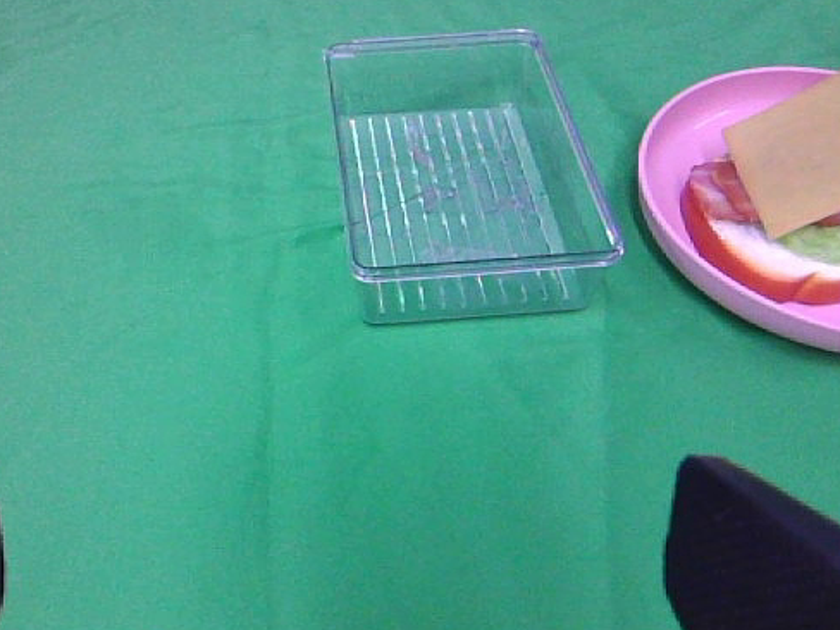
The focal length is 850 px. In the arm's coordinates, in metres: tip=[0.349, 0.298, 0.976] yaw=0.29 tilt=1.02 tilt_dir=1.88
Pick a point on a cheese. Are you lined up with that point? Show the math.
Cheese: pixel (804, 155)
Spot straight below the gripper: below the image
Offset right in the image: about 0.256 m
Offset up in the image: about 0.298 m
Image right, in the arm's axes = (cos(yaw), sin(yaw)) = (cos(0.29), sin(0.29)) = (0.958, 0.286)
Image up, in the arm's axes = (-sin(yaw), cos(yaw)) = (-0.286, 0.958)
Move = offset right * image right + offset up * image up = 0.256 * (0.958, 0.286) + 0.298 * (-0.286, 0.958) = (0.160, 0.359) m
Target = tip + move = (0.349, 0.298) + (0.160, 0.359) = (0.509, 0.657) m
Length of the move = sqrt(0.160^2 + 0.359^2) = 0.393 m
Lined up (within 0.02 m)? 0.393 >= 0.02, so no
